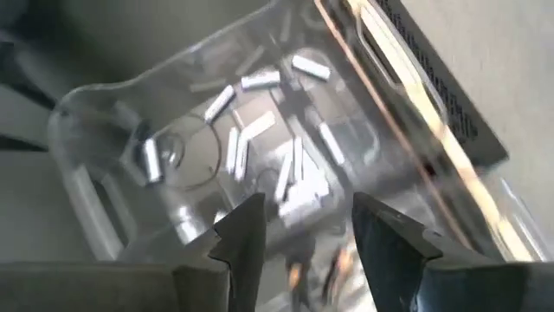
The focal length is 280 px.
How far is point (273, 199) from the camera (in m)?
0.280
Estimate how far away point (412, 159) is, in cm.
28.0
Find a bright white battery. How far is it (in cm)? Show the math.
Location: (266, 79)
Endpoints: (242, 84), (280, 76)
Apparent size = √((280 - 242)² + (84 - 76)²) = 39 px
Real size ≈ 4.2 cm
Depth = focal length · real size / apparent size = 280 · 4.2 / 39 = 30.2 cm
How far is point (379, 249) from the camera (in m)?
0.081
